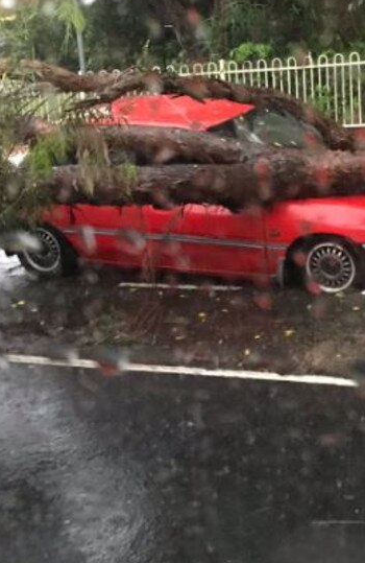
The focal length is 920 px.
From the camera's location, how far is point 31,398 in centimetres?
592

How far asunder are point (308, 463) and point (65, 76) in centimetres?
295

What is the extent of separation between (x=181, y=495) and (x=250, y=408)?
1006mm

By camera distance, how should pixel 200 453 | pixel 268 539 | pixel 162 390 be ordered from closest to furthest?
pixel 268 539 < pixel 200 453 < pixel 162 390

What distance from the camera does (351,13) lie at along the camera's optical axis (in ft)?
49.7

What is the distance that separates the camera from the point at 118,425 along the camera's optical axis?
5.41 metres

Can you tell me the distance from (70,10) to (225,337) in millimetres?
7273

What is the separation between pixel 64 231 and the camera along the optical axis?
789cm

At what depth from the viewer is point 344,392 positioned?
5576 mm

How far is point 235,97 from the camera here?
661 centimetres

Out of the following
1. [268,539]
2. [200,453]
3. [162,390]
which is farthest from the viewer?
[162,390]

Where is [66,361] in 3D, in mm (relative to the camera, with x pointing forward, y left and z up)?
(6496, 804, -550)

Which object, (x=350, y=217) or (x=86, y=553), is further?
(x=350, y=217)

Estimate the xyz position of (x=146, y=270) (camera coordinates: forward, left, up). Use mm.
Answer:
(7696, 298, 98)

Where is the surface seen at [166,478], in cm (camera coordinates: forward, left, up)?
(475, 8, -98)

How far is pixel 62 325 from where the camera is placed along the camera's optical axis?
7.19m

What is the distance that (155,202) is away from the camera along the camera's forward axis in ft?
22.3

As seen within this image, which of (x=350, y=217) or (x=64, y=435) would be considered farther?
(x=350, y=217)

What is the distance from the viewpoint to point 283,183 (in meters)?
6.55

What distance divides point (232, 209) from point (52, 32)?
9088mm

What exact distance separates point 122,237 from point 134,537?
144 inches

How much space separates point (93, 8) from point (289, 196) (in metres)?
9.85

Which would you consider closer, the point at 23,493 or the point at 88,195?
the point at 23,493
